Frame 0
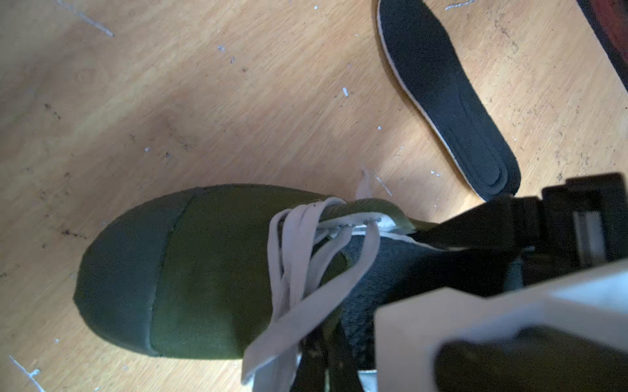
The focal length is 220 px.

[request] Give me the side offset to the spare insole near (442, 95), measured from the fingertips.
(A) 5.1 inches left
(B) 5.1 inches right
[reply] B
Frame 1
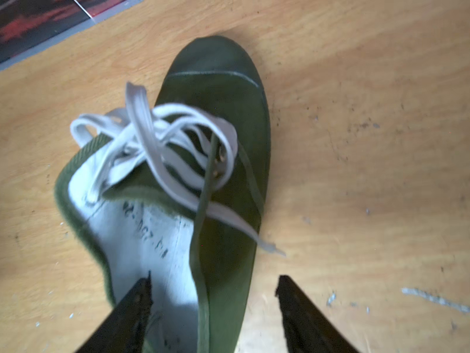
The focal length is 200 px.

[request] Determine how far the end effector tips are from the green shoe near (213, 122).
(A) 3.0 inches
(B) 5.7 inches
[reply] A
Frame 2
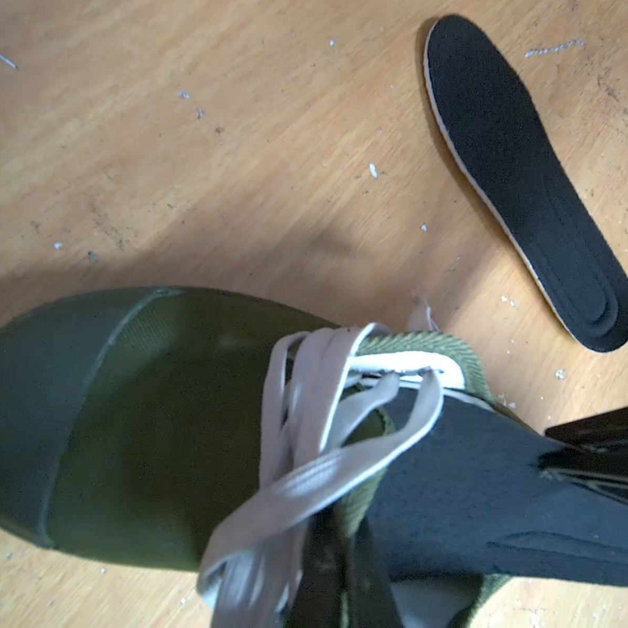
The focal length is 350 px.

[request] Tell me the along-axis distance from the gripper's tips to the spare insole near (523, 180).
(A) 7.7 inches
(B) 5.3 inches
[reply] A
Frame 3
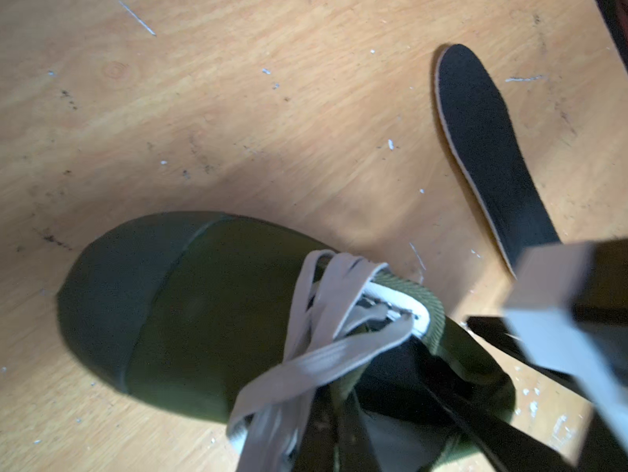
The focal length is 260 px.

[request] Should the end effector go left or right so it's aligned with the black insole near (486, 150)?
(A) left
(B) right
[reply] B
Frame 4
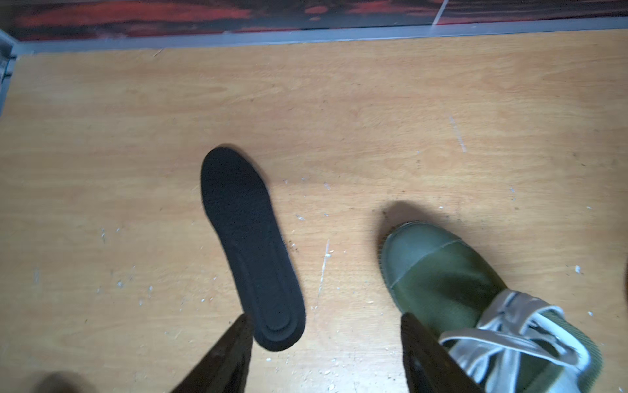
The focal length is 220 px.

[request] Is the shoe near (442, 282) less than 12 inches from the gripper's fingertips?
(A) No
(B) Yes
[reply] B
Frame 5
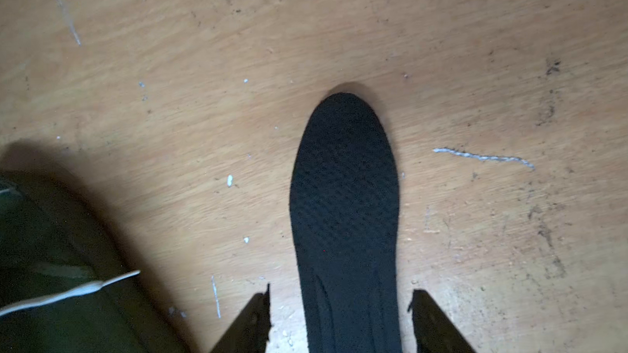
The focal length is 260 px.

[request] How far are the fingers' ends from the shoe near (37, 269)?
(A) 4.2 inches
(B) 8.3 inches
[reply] B
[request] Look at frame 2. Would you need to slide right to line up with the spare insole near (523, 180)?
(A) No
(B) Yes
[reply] B
